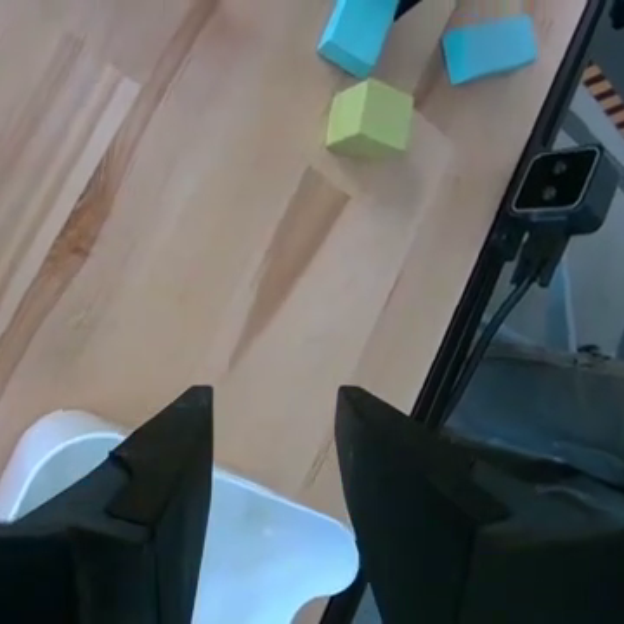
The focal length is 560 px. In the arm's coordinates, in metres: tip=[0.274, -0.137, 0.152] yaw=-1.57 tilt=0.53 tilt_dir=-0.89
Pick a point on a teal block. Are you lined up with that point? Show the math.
Teal block: pixel (493, 45)
Going straight down, the gripper lands at: (105, 351)
Offset right in the picture ~ 0.228 m
Offset up in the picture ~ 0.176 m
Picture right, in the arm's axes = (cos(yaw), sin(yaw)) = (cos(-1.57), sin(-1.57)) = (0.001, -1.000)
Picture up, in the arm's axes = (-sin(yaw), cos(yaw)) = (1.000, 0.001)
Move = offset right * picture right + offset up * picture up = 0.228 * (0.001, -1.000) + 0.176 * (1.000, 0.001) = (0.176, -0.228) m
New position = tip + move = (0.274, -0.137) + (0.176, -0.228) = (0.450, -0.365) m
Length of the move = sqrt(0.176**2 + (-0.228)**2) = 0.288 m
Lined up (within 0.02 m)? 0.288 >= 0.02, so no
